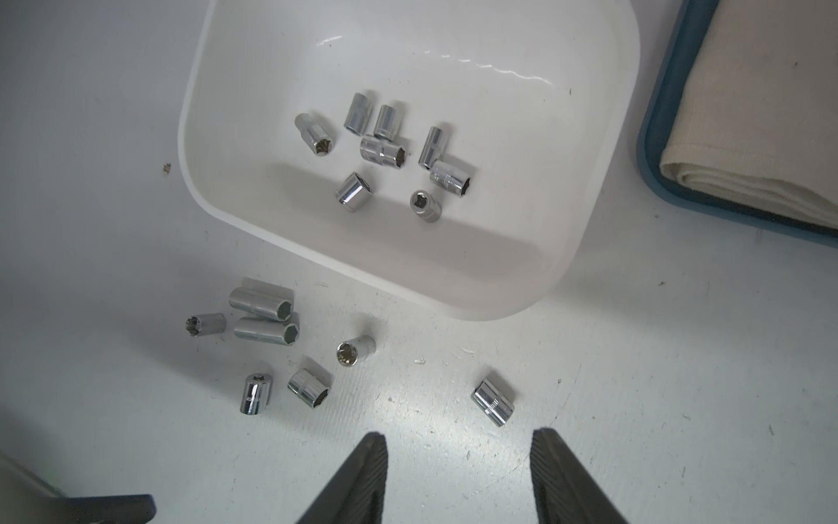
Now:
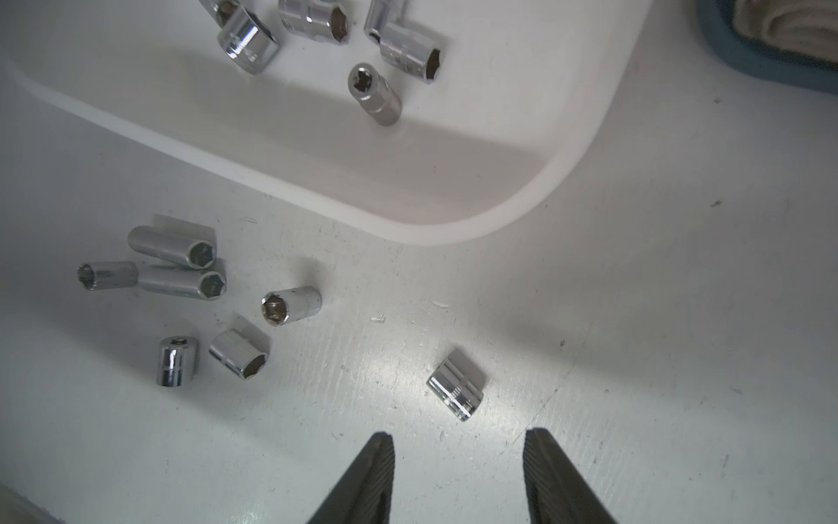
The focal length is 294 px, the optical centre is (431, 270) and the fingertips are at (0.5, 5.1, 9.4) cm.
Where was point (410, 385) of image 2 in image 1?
[443, 414]
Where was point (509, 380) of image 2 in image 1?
[520, 410]
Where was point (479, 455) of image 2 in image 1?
[498, 470]
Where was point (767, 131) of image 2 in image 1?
[690, 237]
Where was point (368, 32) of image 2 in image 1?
[421, 164]
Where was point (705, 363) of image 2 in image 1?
[663, 397]
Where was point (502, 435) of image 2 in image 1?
[516, 454]
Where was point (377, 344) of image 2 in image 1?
[418, 381]
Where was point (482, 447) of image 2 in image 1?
[500, 464]
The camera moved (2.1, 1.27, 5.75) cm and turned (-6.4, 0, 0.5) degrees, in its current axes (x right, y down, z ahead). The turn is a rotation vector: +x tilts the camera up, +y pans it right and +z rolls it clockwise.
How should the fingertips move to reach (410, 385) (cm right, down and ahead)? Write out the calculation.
Same point in image 1: (443, 414)
Lens distortion: small
Corrected for the turn = (443, 414) rotated by (6.4, 0, -0.5) degrees = (444, 375)
Disparity in x = 444 - 410 = 34 px
Pixels from centre = 444 - 431 = 13 px
Depth = (focal length · move right - pixels from centre · move ahead) / disparity = (294 · 2.1 - 13 · 5.75) / 34 = (617.4 - 74.75) / 34 = 542.65 / 34 = 16.0 cm
Right of the camera ≈ -1.1 cm
Down from the camera ≈ 5.8 cm
From the fingertips = (right, down, depth) - fingertips = (-1.1, 5.8, 16.0) - (0.5, 5.1, 9.4) = (-1.6, 0.7, 6.6) cm
If I closed now, would that point be between the fingertips? no
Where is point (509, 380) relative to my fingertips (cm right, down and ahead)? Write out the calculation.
Same point in image 1: (520, 410)
Lens distortion: small
Corrected for the turn = (520, 410) rotated by (6.4, 0, -0.5) degrees = (517, 371)
Disparity in y = 371 - 380 = -9 px, too small to triangulate
Depth by eye ≈ 14.7 cm
Right of the camera ≈ 3.9 cm
Down from the camera ≈ 5.2 cm
From the fingertips = (right, down, depth) - fingertips = (3.9, 5.2, 14.7) - (0.5, 5.1, 9.4) = (3.4, 0.1, 5.3) cm
If I closed now, would that point be between the fingertips? no
